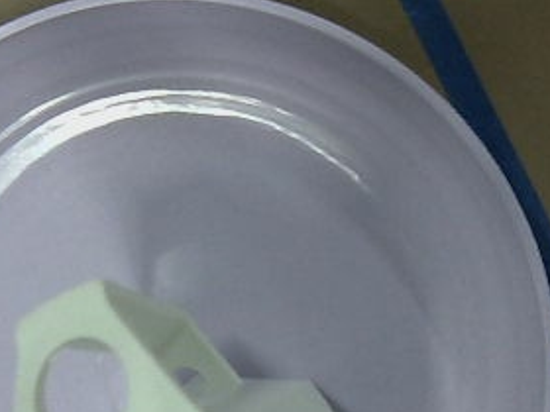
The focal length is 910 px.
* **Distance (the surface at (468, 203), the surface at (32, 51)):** 4.8 in
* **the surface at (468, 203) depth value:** 9.5 in
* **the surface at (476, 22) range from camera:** 9.9 in
